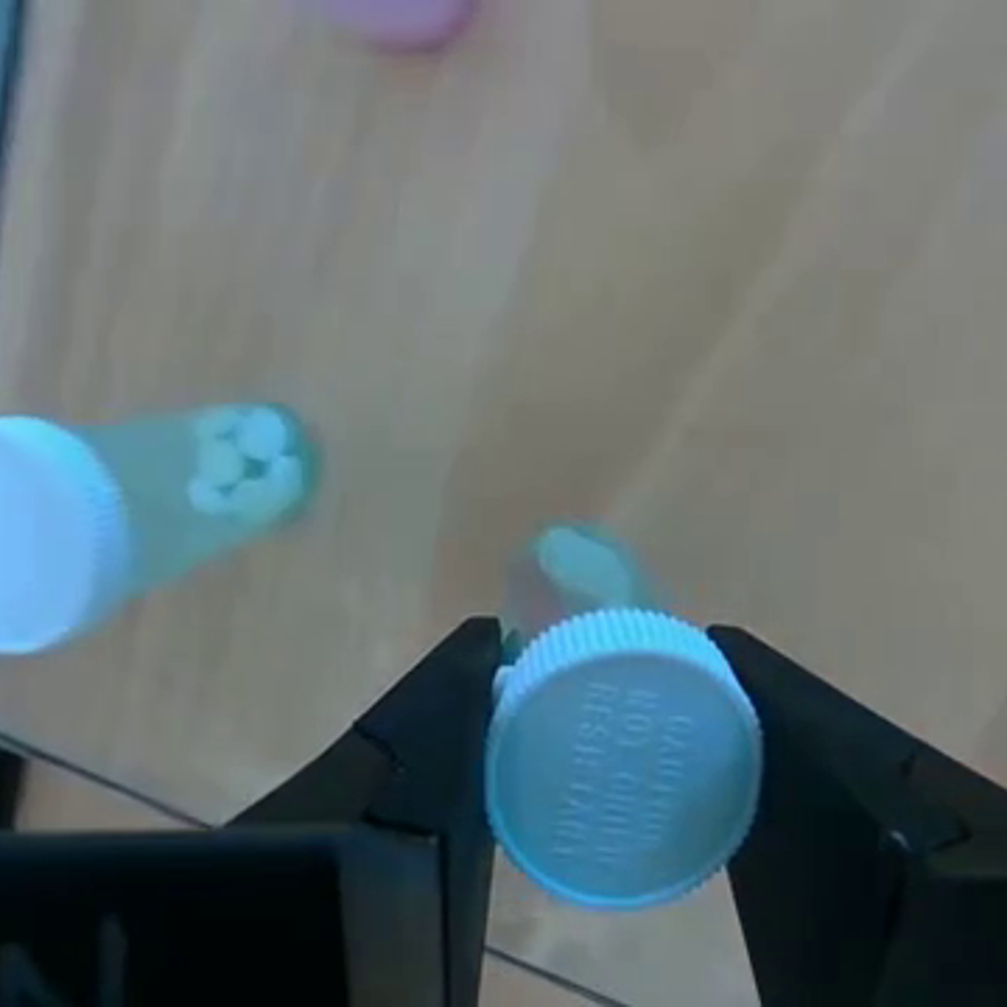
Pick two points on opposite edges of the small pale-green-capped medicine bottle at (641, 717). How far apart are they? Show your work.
Physical size ≈ 2.4 cm
Opposite edges: (493, 717), (756, 717)
Size in pixels = 756 - 493 = 263 px
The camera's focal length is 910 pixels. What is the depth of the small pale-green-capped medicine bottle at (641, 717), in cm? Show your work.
Distance = focal length × physical size / size in pixels = 910 × 2.4 / 263 = 8.3 cm
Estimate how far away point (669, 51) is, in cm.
13.0
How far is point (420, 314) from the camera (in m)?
0.14
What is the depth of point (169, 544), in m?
0.12
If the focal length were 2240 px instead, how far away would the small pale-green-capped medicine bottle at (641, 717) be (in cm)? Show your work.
Distance = focal length × physical size / size in pixels = 2240 × 2.4 / 263 = 20.4 cm
